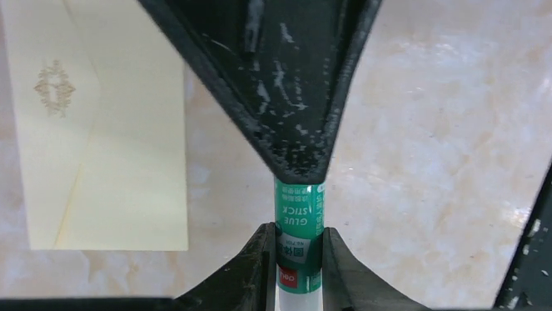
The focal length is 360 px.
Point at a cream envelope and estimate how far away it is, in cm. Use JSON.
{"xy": [94, 61], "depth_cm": 23.0}
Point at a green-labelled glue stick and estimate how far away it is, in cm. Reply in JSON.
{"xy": [298, 198], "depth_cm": 12.8}
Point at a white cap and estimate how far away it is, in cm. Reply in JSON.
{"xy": [298, 304], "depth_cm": 14.5}
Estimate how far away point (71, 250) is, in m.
0.26
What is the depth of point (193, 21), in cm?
6.6
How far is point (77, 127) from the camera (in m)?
0.24
